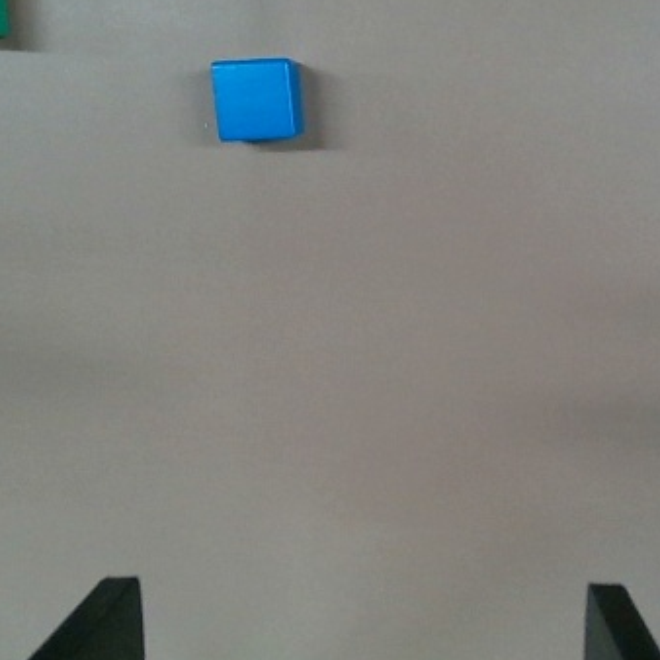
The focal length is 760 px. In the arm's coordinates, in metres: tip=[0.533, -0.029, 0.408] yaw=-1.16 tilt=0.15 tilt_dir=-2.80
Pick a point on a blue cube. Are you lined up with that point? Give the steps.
Blue cube: at (254, 88)
Where the gripper would land: (407, 258)
Gap right in the image: about -0.095 m
Gap up in the image: about 0.121 m
Image right, in the arm's axes = (cos(yaw), sin(yaw)) = (cos(-1.16), sin(-1.16)) = (0.399, -0.917)
Image up, in the arm's axes = (-sin(yaw), cos(yaw)) = (0.917, 0.399)
Move = gap right * image right + gap up * image up = -0.095 * (0.399, -0.917) + 0.121 * (0.917, 0.399) = (0.073, 0.135) m
Goal = tip + move = (0.533, -0.029) + (0.073, 0.135) = (0.606, 0.106) m
Length of the move = sqrt(0.073^2 + 0.135^2) = 0.153 m
Lined up (within 0.02 m)? 0.153 >= 0.02, so no
